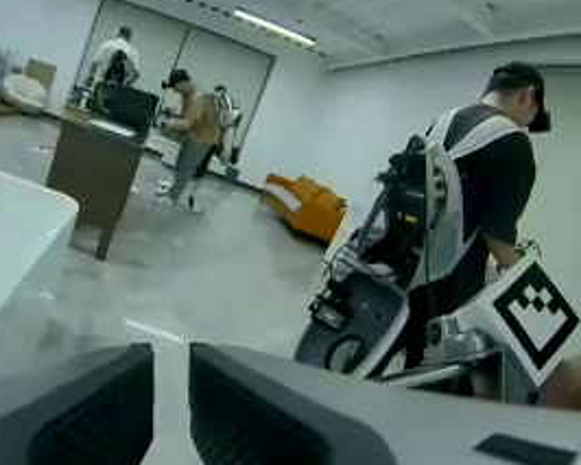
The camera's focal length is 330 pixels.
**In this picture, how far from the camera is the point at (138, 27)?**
approx. 396cm

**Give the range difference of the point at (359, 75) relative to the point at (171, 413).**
approx. 375cm

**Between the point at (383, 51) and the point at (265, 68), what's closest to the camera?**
the point at (383, 51)

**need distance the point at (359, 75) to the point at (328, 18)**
approx. 117cm

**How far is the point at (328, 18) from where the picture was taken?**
approx. 387cm

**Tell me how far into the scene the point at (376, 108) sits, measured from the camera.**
approx. 438cm

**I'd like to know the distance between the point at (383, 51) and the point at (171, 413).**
approx. 462cm

